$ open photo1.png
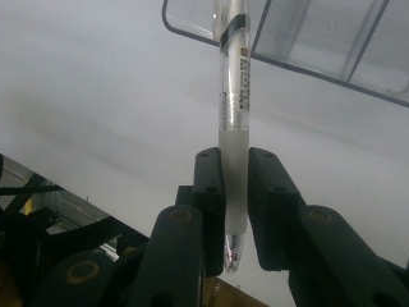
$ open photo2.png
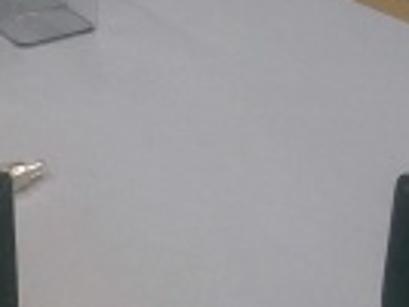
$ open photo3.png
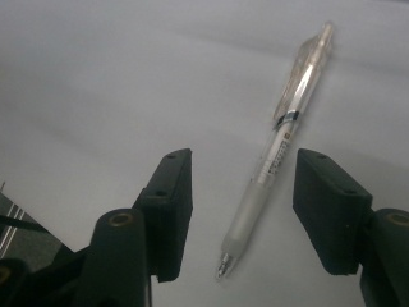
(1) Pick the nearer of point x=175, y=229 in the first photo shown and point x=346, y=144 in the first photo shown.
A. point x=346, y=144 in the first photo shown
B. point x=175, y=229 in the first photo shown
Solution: B.
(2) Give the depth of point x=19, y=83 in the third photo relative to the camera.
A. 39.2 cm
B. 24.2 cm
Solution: B.
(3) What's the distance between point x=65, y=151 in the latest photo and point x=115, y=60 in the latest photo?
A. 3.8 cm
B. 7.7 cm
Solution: B.
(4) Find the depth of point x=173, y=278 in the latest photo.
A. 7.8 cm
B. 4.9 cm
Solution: A.
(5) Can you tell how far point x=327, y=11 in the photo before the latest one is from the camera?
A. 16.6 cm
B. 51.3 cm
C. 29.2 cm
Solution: B.
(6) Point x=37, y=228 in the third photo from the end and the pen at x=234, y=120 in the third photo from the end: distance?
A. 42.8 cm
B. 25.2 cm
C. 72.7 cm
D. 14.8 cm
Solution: A.
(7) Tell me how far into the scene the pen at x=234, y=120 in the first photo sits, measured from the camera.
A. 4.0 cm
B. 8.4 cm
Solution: B.
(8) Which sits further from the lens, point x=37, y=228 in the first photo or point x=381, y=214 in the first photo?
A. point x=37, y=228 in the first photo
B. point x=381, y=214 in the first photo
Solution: A.
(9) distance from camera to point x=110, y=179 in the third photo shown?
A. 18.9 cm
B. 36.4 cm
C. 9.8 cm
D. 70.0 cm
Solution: A.
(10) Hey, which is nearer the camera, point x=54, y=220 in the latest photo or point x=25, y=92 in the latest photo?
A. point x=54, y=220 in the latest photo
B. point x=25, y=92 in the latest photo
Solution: A.
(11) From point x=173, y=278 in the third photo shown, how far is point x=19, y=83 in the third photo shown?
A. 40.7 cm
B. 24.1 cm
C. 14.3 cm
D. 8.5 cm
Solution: B.
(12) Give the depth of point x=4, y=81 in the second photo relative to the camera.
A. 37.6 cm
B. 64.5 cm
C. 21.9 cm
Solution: A.
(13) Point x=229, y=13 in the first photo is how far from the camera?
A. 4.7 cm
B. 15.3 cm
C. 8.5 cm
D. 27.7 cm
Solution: C.
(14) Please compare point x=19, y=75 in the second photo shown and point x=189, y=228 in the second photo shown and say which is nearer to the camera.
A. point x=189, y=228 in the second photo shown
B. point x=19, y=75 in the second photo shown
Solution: A.
